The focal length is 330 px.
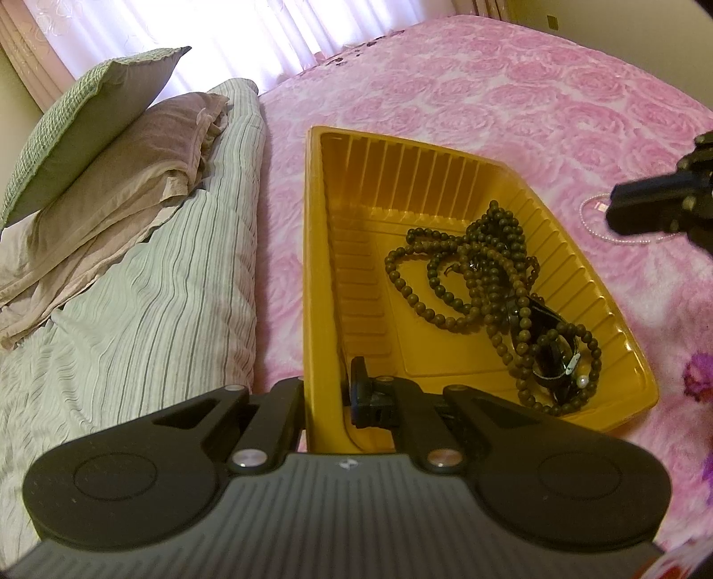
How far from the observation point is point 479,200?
1.010ft

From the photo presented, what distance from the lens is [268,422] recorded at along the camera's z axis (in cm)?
7.3

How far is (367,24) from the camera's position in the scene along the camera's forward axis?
4.471ft

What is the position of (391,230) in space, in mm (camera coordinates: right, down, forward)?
(36, -44, 281)

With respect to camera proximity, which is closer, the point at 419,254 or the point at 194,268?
the point at 419,254

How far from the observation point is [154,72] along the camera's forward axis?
16.94 inches

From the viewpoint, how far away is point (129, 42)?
1118mm

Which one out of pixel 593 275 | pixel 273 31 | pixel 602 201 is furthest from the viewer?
pixel 273 31

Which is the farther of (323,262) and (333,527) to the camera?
(323,262)

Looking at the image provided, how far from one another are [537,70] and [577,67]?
90mm

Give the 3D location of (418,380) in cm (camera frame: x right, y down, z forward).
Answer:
(4.1, 5.8, 18.9)

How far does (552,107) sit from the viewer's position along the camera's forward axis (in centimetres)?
39.2

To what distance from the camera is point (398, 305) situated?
22.5cm

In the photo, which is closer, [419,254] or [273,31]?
[419,254]

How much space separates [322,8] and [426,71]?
3.690ft

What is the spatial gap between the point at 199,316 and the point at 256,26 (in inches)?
66.50

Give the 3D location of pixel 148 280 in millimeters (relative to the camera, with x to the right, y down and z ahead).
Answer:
(-226, -2, 326)

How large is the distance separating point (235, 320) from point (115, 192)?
1.085ft

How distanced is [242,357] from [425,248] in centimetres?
18.3

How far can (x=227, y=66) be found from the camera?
1.402m

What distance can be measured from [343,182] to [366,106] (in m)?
0.452

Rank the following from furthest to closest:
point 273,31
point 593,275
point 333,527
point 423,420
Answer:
point 273,31, point 593,275, point 423,420, point 333,527

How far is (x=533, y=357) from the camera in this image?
183 mm
